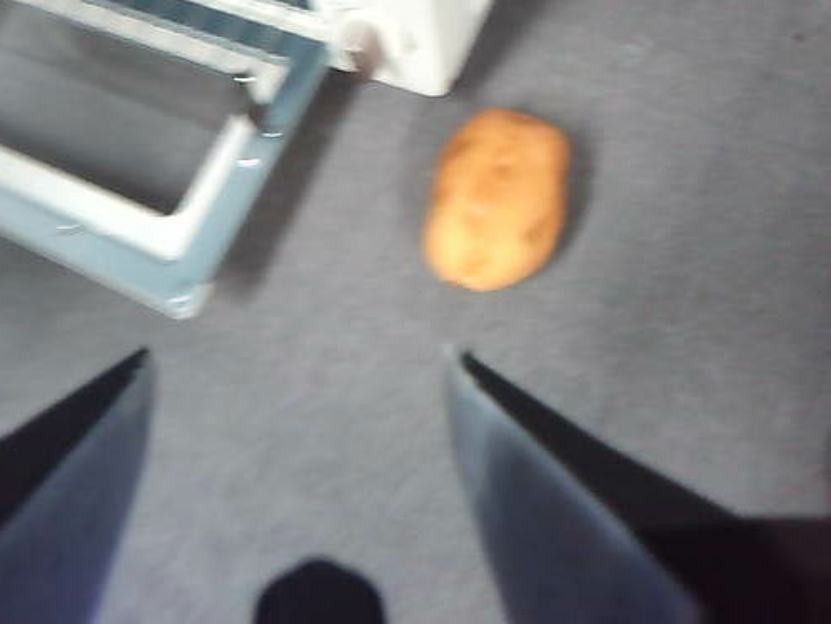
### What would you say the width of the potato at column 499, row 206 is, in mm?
I'd estimate 59 millimeters.

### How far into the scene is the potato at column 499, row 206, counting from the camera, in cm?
About 33.6 centimeters.

